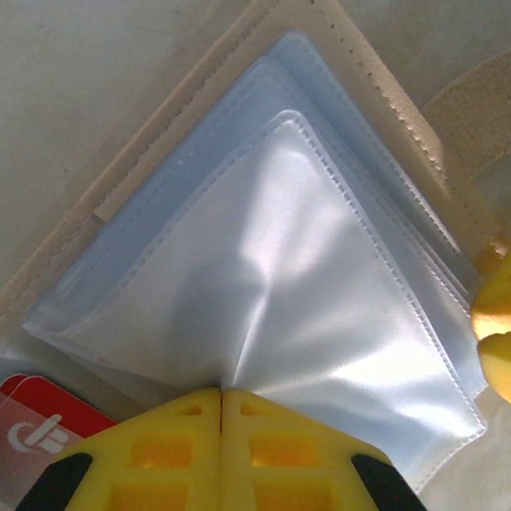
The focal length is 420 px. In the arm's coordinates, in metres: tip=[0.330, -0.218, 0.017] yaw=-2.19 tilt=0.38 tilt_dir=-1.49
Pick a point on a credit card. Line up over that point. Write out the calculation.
Credit card: at (31, 419)
Going straight down, the gripper lands at: (217, 405)
Offset right in the picture ~ -0.038 m
Offset up in the picture ~ 0.006 m (measured in the arm's xy plane; from this camera angle, the point appears below the landing spot)
Picture right, in the arm's axes = (cos(yaw), sin(yaw)) = (cos(-2.19), sin(-2.19)) = (-0.580, -0.814)
Picture up, in the arm's axes = (-sin(yaw), cos(yaw)) = (0.814, -0.580)
Move = offset right * picture right + offset up * picture up = -0.038 * (-0.580, -0.814) + 0.006 * (0.814, -0.580) = (0.027, 0.027) m
Target = tip + move = (0.330, -0.218) + (0.027, 0.027) = (0.357, -0.191) m
Length of the move = sqrt(0.027**2 + 0.027**2) = 0.038 m
Lined up to begin with (within 0.02 m)? 0.038 >= 0.02, so no
